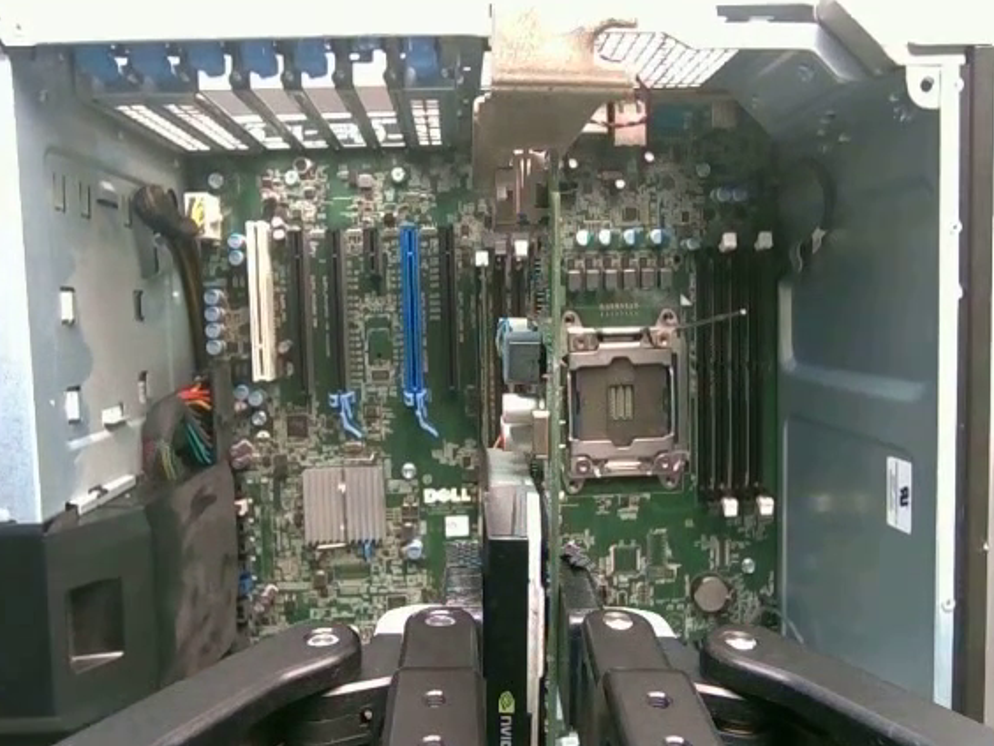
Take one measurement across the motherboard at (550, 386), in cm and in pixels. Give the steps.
Physical size ≈ 30.6 cm
Edge pixels: (237, 422), (775, 361)
Size in pixels = √((775 − 237)² + (422 − 361)²) = 541 px
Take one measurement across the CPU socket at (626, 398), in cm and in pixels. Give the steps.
Physical size ≈ 8.3 cm
Edge pixels: (625, 329), (628, 475)
Size in pixels = √((628 − 625)² + (475 − 329)²) = 146 px
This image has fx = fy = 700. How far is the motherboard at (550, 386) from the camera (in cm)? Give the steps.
Depth = focal length × physical size / size in pixels = 700 × 30.6 / 541 = 39.6 cm
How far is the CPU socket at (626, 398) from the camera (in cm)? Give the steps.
Depth = focal length × physical size / size in pixels = 700 × 8.3 / 146 = 39.8 cm
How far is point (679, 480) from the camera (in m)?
0.398
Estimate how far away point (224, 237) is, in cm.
37.9
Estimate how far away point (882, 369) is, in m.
0.300
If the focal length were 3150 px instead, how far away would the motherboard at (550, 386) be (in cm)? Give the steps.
Depth = focal length × physical size / size in pixels = 3150 × 30.6 / 541 = 178.2 cm
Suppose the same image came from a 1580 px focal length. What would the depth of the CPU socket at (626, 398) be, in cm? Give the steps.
Depth = focal length × physical size / size in pixels = 1580 × 8.3 / 146 = 89.8 cm
